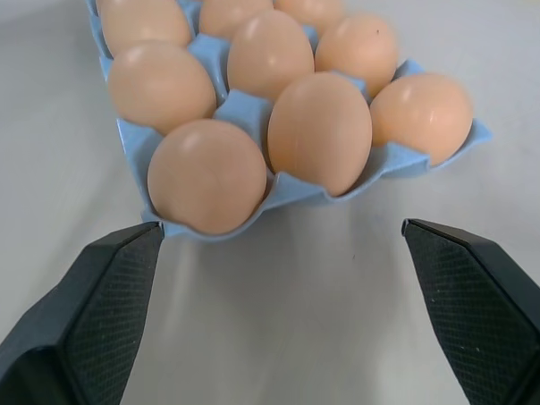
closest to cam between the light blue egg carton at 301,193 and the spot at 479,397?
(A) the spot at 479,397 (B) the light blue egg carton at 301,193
A
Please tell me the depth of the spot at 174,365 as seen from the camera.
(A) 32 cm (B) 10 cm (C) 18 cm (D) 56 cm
B
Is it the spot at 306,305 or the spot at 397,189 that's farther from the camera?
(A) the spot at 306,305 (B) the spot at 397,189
B
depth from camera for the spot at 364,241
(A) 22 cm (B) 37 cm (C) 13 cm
C
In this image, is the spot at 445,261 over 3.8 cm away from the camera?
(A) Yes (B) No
A
